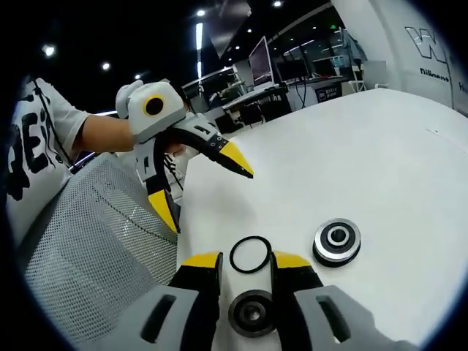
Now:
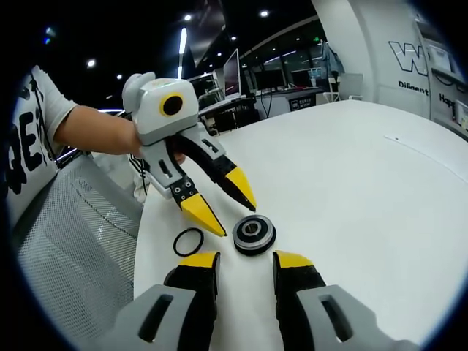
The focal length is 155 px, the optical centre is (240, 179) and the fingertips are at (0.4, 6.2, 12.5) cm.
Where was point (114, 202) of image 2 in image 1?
[139, 201]
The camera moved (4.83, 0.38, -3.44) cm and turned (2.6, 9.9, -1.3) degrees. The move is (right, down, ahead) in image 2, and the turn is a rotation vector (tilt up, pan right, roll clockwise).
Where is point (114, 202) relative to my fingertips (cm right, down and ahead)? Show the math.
In image 1: (139, 201)
Lens distortion: too large to triangulate
Depth by eye ~ 22.3 cm
Right of the camera ~ -24.3 cm
Down from the camera ~ 4.4 cm
From the fingertips = (right, down, depth) - fingertips = (-24.3, 4.4, 22.3) - (0.4, 6.2, 12.5) = (-24.7, -1.8, 9.8) cm
Would the fingertips close on that exact spot? no
